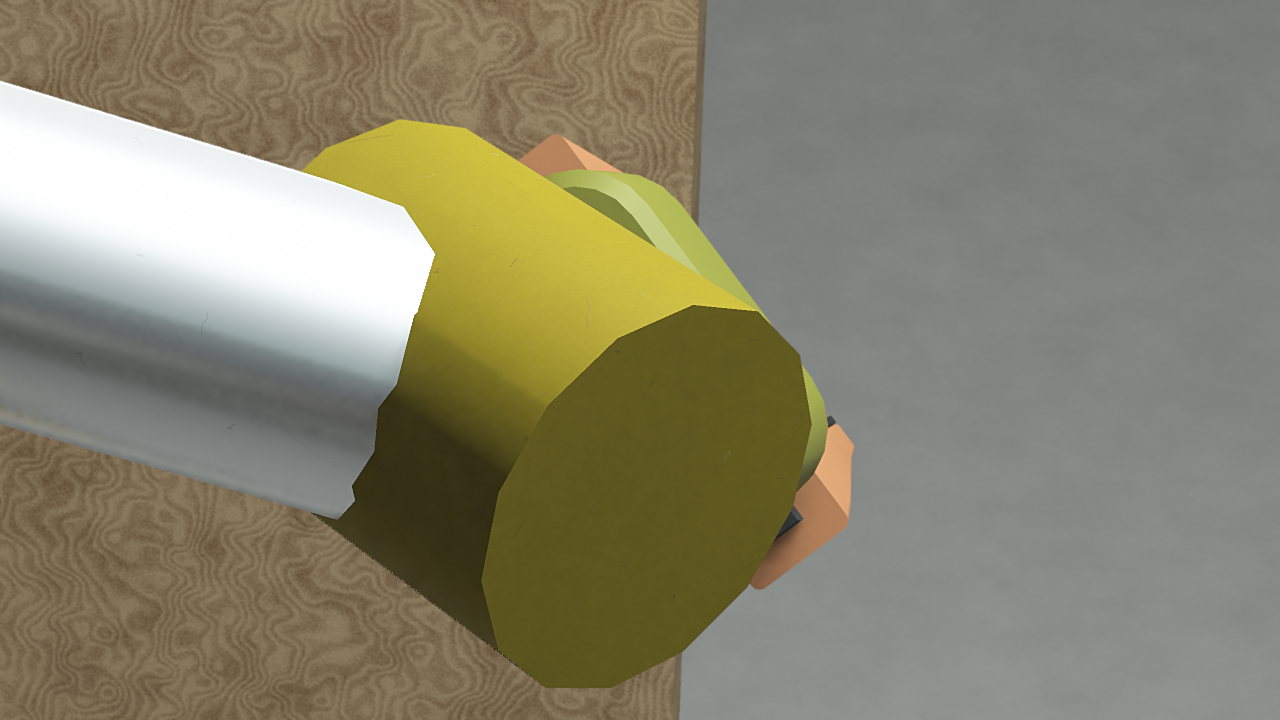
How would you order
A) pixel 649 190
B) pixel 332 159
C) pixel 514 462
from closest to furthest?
1. pixel 514 462
2. pixel 332 159
3. pixel 649 190

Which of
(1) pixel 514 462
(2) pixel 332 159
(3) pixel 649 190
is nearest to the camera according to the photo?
(1) pixel 514 462

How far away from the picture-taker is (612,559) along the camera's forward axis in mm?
681

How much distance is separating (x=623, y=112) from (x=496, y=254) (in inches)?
54.85

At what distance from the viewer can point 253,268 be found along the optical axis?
0.67 metres

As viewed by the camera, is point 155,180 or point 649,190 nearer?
point 155,180

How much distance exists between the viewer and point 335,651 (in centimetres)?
225.7

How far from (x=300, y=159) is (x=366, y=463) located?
56.19 inches

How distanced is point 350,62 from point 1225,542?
35.93 inches

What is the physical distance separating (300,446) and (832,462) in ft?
0.92

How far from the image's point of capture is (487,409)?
661 mm

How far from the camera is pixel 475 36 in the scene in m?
2.05

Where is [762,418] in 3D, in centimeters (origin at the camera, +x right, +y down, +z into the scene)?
(2.0, 0.9, 69.1)

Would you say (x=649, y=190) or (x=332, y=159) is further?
(x=649, y=190)

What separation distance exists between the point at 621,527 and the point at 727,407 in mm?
26

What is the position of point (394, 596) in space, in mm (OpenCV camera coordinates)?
(-129, 124, 2235)

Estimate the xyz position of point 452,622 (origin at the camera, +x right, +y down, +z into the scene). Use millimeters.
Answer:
(-99, 138, 2241)

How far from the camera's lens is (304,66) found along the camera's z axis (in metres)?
2.07

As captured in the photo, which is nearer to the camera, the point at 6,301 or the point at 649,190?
the point at 6,301

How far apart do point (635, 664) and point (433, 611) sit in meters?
1.55

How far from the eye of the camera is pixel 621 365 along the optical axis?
662 millimetres

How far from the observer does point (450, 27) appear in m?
2.05

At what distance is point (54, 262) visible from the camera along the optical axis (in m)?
0.66
